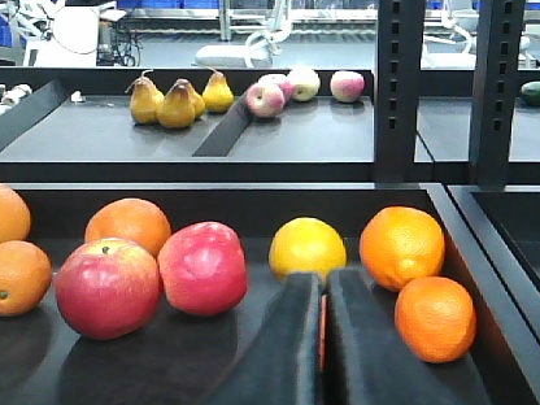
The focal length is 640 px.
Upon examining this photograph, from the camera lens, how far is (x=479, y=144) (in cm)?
80.0

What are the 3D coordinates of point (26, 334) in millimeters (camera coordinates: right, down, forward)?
(-229, 124, 652)

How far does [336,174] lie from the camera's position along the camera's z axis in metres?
0.92

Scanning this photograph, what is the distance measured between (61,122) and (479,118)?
2.979 feet

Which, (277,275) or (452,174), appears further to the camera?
(452,174)

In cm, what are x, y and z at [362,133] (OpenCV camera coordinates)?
(18.8, -14.0, 127.9)

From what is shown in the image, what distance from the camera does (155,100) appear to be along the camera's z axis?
133.4 cm

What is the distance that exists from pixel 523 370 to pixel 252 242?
42.7 centimetres

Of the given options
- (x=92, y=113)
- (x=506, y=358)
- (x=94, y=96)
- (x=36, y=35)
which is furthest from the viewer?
(x=36, y=35)

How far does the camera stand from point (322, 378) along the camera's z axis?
0.11m

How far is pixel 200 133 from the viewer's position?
1297 mm

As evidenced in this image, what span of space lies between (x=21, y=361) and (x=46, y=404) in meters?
0.07

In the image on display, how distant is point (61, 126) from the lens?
1.35 metres

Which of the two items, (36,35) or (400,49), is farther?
(36,35)

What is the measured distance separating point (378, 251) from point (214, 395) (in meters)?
0.61

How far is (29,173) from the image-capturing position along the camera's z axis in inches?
37.03

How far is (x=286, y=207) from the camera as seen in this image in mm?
829

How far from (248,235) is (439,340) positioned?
34.7cm

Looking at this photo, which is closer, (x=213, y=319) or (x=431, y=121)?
(x=213, y=319)

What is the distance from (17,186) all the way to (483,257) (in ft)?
1.89

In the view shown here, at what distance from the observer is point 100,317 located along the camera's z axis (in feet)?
1.98

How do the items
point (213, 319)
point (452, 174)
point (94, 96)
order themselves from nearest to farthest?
1. point (213, 319)
2. point (452, 174)
3. point (94, 96)

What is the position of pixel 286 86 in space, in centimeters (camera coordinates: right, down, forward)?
(3.8, -26.4, 145.0)
